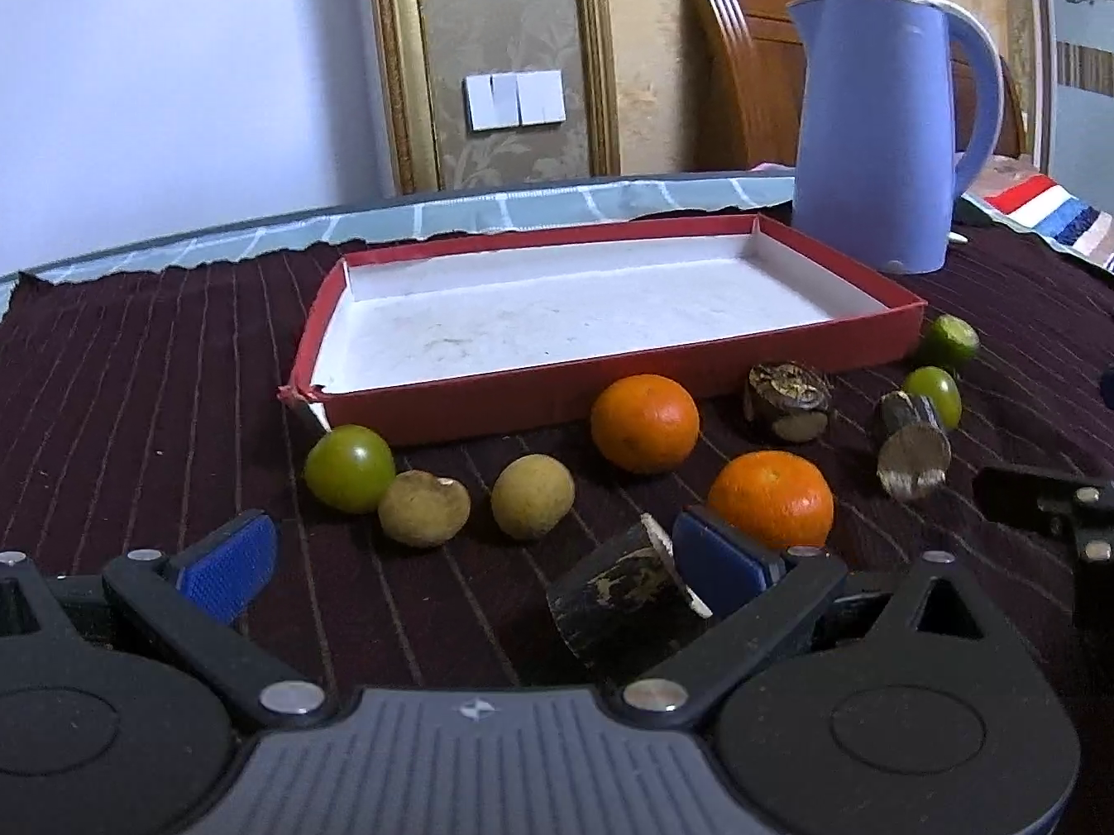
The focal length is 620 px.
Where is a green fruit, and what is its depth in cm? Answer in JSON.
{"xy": [350, 467], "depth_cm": 22.0}
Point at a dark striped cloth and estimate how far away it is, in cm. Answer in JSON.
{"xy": [116, 418], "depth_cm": 31.0}
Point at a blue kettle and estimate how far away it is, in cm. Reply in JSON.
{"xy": [878, 180], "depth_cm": 39.0}
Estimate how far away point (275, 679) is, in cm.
6.4
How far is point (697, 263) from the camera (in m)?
0.432
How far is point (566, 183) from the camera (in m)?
0.685
